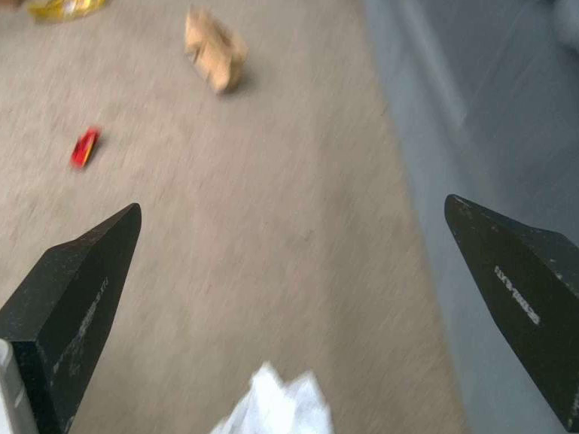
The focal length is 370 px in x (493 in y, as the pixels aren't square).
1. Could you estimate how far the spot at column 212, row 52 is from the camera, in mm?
661 mm.
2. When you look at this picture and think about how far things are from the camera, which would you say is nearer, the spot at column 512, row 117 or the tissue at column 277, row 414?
The spot at column 512, row 117.
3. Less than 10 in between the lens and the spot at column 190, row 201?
No.
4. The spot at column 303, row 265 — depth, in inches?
17.6 in.
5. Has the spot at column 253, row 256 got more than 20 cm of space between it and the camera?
Yes.
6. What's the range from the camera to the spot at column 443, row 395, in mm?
372 mm.
